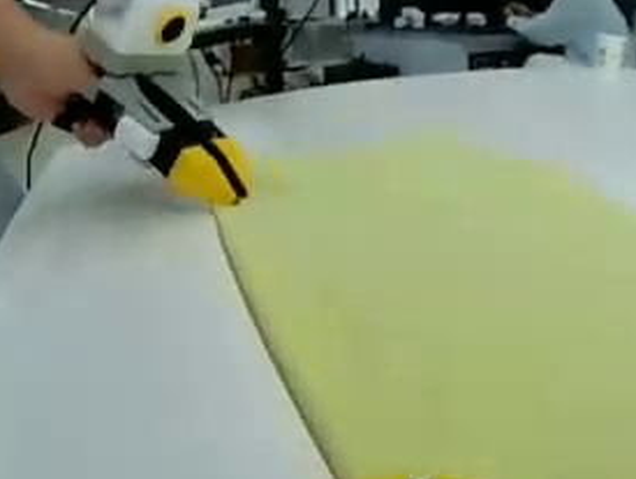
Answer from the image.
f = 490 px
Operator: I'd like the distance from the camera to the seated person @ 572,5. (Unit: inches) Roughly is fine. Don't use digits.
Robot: sixty-eight inches
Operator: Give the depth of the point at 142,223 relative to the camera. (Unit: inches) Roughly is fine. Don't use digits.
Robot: thirteen inches
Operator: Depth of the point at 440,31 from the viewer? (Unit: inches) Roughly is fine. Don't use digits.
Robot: ninety-two inches
